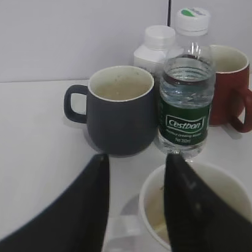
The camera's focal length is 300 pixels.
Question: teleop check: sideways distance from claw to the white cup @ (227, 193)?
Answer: 7.4cm right, approximately.

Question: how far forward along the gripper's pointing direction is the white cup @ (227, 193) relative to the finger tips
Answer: The white cup @ (227, 193) is 9.3cm ahead.

